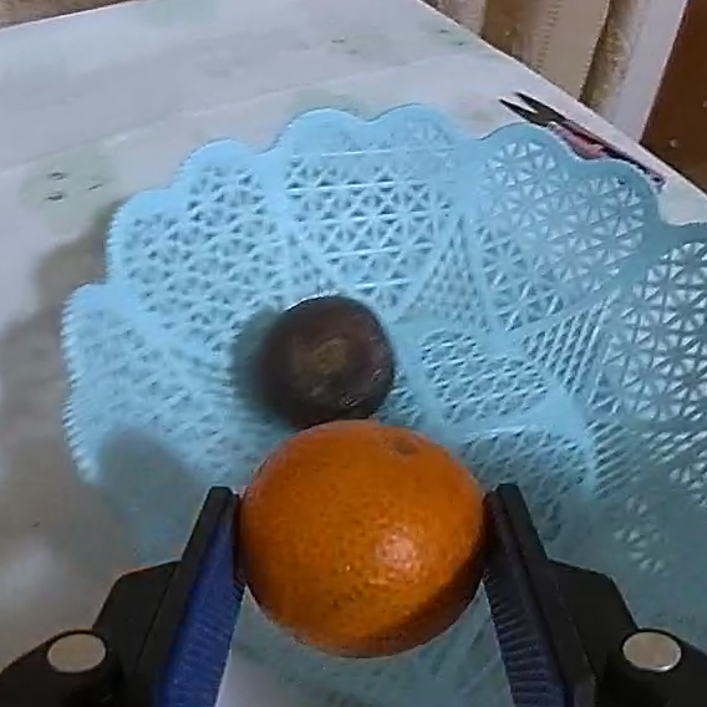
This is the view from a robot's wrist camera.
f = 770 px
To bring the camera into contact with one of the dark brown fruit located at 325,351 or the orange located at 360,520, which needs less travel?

the orange

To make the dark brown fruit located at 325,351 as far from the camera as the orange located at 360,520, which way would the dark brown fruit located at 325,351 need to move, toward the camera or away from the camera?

toward the camera

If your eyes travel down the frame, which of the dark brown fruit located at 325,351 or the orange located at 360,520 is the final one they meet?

the orange

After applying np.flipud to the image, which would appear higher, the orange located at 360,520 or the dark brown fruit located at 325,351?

the orange

